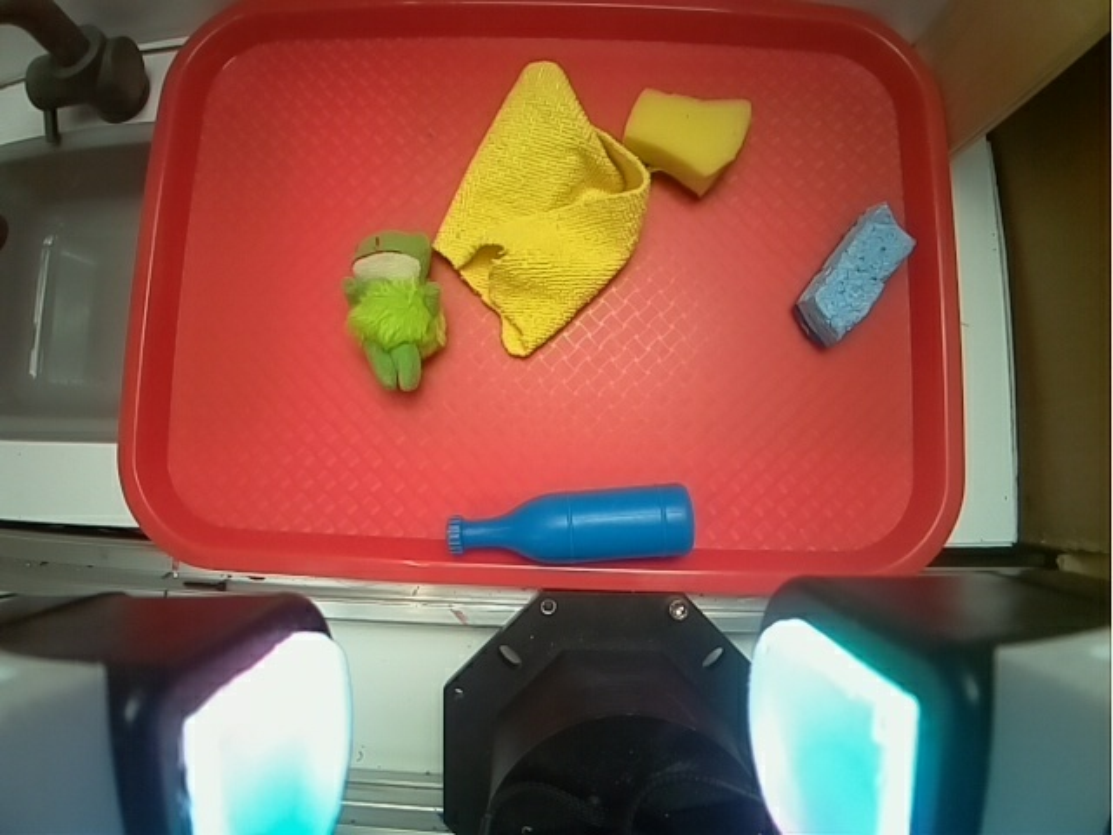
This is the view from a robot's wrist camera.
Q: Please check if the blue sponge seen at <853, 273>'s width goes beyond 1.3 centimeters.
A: Yes.
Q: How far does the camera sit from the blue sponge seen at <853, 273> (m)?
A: 0.264 meters.
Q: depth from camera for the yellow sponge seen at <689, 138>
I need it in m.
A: 0.271 meters.
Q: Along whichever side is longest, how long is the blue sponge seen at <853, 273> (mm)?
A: 70 millimeters.
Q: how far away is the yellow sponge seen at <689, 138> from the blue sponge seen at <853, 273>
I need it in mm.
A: 101 millimeters.
